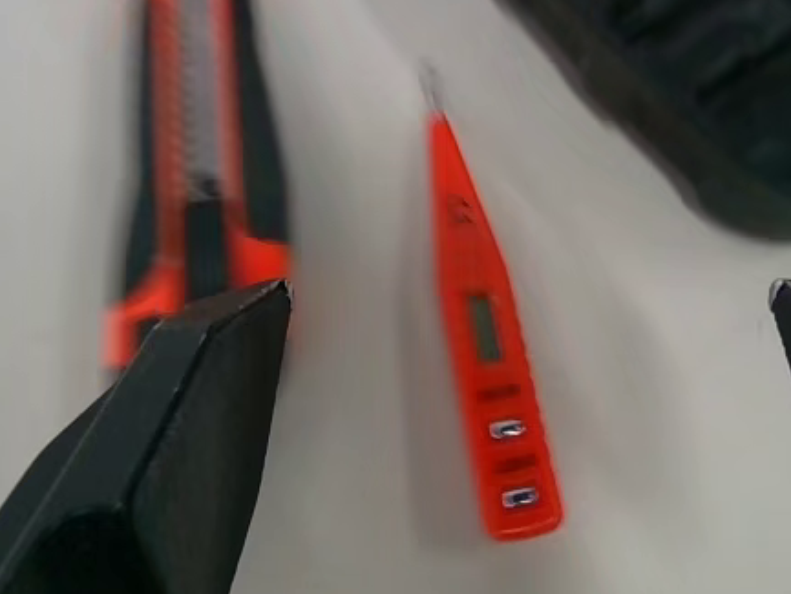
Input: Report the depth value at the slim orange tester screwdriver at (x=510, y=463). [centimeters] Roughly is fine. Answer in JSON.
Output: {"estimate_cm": 15}
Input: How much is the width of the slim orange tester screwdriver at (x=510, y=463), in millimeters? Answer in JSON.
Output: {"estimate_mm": 16}
